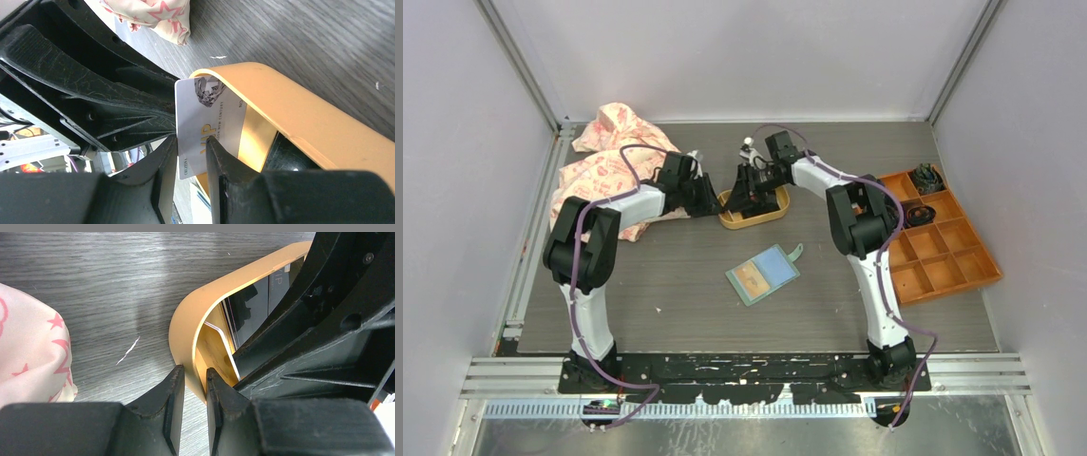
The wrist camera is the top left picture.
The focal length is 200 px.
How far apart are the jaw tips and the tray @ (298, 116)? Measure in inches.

3.3

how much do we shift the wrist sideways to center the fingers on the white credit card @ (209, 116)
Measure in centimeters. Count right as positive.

+1.2

